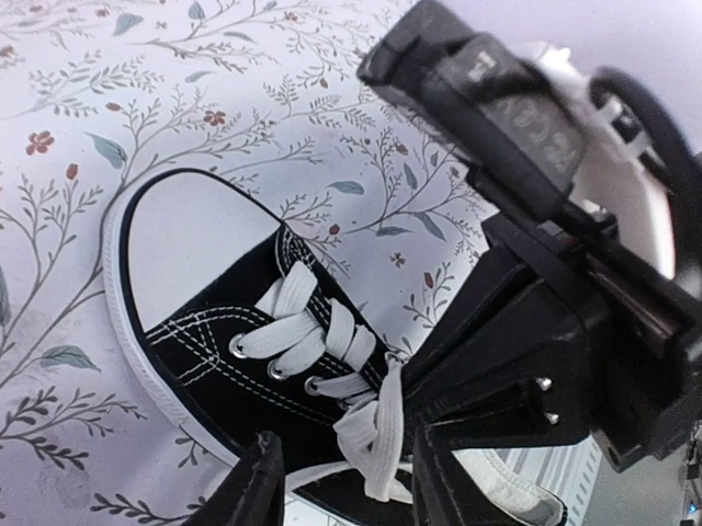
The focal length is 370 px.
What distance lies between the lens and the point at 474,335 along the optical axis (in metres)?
0.105

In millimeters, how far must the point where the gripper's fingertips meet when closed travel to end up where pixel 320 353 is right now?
42

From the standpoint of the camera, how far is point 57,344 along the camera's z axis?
0.391ft

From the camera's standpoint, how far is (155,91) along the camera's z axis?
190mm

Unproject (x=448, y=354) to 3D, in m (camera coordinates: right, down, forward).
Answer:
(0.031, 0.030, 0.112)

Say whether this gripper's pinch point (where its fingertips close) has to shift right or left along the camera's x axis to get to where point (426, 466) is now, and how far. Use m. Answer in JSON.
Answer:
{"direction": "right", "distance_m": 0.019}

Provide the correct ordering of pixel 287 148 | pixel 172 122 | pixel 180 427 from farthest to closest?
pixel 287 148
pixel 172 122
pixel 180 427

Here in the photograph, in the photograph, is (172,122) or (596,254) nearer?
(596,254)

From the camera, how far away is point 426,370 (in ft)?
0.375

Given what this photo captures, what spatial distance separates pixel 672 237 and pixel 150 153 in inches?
8.69

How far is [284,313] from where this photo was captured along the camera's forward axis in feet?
0.430

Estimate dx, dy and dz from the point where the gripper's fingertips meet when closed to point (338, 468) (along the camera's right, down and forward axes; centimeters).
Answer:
(-0.4, 2.5, 2.8)

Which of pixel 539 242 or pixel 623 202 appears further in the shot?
pixel 539 242

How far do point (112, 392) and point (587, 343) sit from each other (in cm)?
16.6

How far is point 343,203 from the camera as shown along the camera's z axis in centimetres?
22.7

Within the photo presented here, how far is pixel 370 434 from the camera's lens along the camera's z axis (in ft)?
0.365

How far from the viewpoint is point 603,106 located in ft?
0.191

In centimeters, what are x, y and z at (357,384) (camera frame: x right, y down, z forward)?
(0.3, 4.6, 13.2)

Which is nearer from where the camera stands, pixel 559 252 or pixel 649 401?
pixel 649 401

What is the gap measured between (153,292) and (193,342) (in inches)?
0.89

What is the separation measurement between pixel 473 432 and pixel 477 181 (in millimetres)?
89

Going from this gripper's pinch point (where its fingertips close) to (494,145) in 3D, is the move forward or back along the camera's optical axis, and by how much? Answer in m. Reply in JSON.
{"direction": "back", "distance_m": 0.028}

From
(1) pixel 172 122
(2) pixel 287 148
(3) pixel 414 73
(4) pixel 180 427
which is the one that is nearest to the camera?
(3) pixel 414 73

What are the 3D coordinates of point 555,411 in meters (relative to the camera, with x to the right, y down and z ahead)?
(0.065, 0.048, 0.099)

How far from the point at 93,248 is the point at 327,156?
15.1 centimetres

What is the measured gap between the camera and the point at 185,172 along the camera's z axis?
0.449ft

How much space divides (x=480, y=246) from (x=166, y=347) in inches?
9.32
